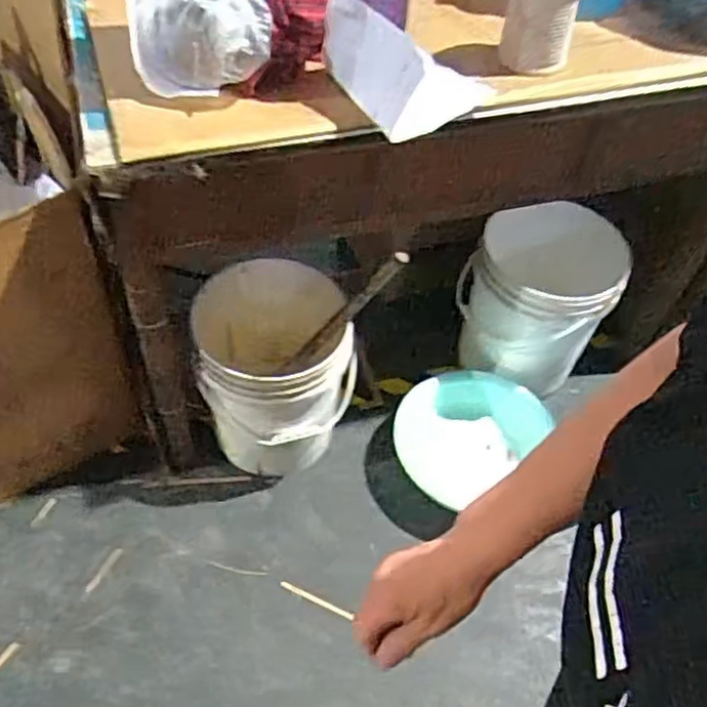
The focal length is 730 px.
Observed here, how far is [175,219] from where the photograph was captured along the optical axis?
112.0 cm

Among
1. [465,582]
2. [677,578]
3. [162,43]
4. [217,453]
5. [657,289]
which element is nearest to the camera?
[677,578]

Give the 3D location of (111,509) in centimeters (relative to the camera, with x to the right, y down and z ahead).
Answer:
(-51.7, 33.4, 152.7)

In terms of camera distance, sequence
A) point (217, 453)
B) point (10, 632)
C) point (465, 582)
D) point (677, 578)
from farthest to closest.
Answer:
point (217, 453) > point (10, 632) > point (465, 582) > point (677, 578)

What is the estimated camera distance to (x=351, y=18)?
1.087 meters

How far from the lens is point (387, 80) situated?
41.43 inches

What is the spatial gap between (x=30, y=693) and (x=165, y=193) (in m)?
0.934

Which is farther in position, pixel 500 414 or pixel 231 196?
pixel 500 414

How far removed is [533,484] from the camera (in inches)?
21.54

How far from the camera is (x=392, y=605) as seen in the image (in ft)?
1.837

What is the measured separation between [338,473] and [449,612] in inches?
43.19

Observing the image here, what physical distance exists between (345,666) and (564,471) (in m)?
1.004

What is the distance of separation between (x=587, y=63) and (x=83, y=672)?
1.412 meters

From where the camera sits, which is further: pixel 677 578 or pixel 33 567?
pixel 33 567

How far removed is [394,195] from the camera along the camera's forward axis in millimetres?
1237

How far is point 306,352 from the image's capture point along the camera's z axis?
1.505m

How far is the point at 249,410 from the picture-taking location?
142.9cm

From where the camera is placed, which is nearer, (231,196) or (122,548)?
(231,196)

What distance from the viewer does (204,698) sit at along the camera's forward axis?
1324mm

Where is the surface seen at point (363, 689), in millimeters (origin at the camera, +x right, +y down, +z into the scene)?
(18, 630, 1366)

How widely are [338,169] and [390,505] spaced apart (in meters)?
0.792

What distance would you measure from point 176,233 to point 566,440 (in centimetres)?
79.6

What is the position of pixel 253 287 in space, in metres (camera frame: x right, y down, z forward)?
(-0.238, -0.157, 1.722)
